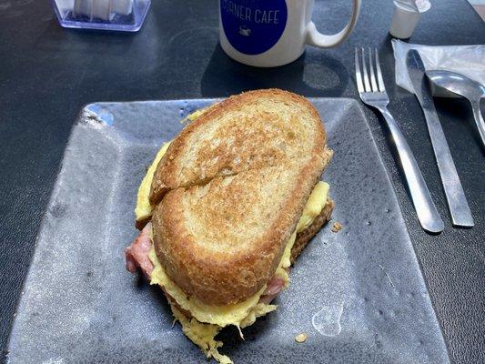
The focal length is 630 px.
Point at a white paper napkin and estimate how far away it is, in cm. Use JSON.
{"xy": [440, 60], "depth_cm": 61.3}
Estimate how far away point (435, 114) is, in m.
0.563
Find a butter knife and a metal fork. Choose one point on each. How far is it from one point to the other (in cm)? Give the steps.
Butter knife: at (439, 144), depth ≈ 53.4 cm
Metal fork: at (404, 150), depth ≈ 51.4 cm
Gap across the image ≈ 3.5 cm
Depth gap = 53.4 - 51.4 = 2.0 cm
Straight-line distance = √(gap across the image² + depth gap²) = √(3.5² + 2.0²) = 4.0 cm
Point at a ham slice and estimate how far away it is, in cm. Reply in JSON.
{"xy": [146, 266], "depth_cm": 41.4}
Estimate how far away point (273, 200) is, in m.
0.416
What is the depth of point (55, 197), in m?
0.445
